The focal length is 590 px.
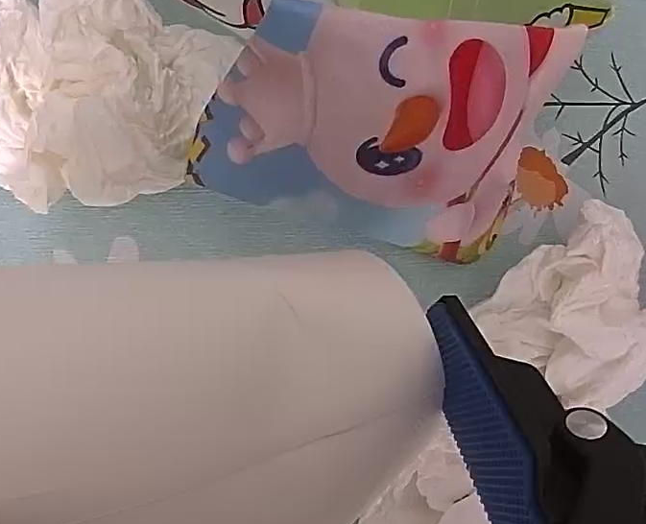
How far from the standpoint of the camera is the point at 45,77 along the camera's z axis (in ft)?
0.453

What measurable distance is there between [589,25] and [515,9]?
3.4 centimetres

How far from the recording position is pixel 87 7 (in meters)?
0.142

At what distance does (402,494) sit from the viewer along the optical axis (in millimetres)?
161

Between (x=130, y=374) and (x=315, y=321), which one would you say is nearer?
(x=130, y=374)

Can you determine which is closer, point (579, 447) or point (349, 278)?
point (579, 447)

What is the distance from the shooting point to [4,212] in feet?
0.561

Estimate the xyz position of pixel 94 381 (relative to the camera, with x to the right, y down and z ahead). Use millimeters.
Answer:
(-32, 18, 80)

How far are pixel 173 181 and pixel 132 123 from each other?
0.023 meters

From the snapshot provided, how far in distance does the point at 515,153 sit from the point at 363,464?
3.65 inches

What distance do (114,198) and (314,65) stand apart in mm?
71

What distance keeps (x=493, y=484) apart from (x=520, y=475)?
0.010m

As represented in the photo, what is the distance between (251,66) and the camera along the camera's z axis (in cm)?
11.6

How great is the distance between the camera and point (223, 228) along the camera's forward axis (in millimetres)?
179

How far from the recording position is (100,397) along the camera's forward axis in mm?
79

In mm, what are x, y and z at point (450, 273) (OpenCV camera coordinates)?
(41, 5, 186)

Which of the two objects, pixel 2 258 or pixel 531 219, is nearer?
pixel 2 258

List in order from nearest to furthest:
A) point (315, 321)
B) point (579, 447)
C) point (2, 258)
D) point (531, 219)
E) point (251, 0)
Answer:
point (579, 447) → point (315, 321) → point (251, 0) → point (2, 258) → point (531, 219)

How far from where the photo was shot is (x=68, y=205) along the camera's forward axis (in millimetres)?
174

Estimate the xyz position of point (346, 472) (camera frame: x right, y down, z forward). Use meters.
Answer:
(0.005, 0.038, 0.101)

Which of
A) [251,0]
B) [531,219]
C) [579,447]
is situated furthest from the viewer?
[531,219]

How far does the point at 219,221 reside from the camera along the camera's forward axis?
7.05 inches

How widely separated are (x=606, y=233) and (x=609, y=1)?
6.6cm
